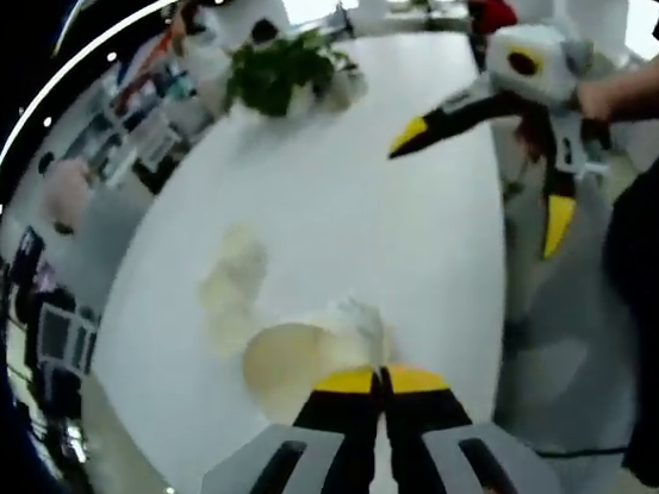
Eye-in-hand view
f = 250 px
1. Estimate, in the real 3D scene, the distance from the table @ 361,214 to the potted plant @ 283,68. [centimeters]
48.6 cm
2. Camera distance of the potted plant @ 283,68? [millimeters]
561 mm
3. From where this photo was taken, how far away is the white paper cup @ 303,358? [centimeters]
9.7 cm
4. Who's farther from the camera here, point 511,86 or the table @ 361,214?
the table @ 361,214
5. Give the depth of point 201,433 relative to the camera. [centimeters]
32.9 cm
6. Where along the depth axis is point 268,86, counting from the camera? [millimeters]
585 mm
